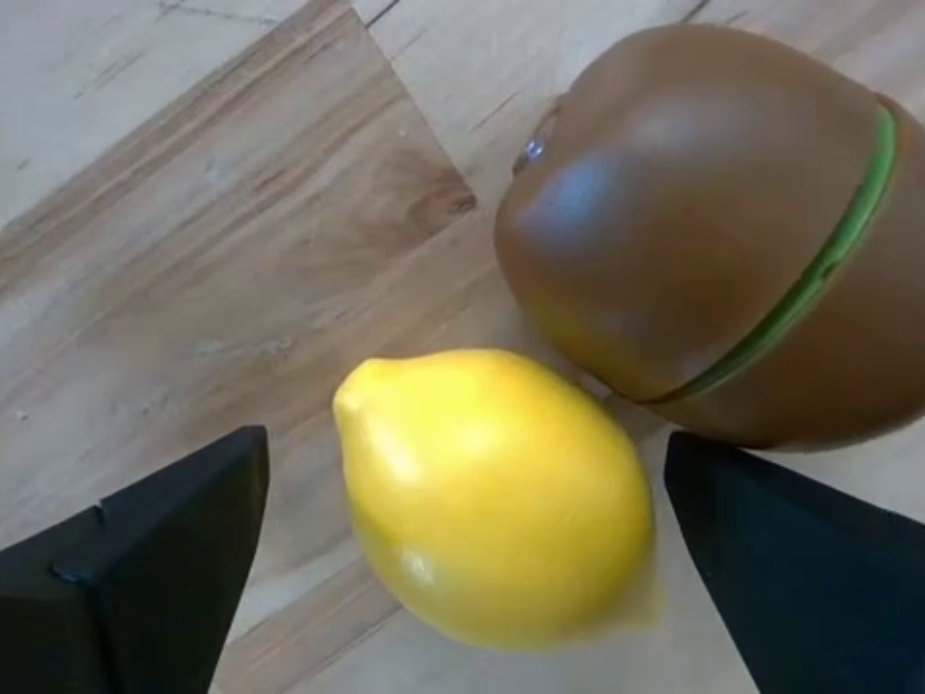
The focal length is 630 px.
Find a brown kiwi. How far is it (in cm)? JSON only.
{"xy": [752, 230], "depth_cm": 7.3}
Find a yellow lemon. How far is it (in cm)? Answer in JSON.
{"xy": [490, 490], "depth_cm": 8.4}
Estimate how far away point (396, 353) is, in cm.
11.4
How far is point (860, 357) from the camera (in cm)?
7.5
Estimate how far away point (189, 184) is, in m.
0.104
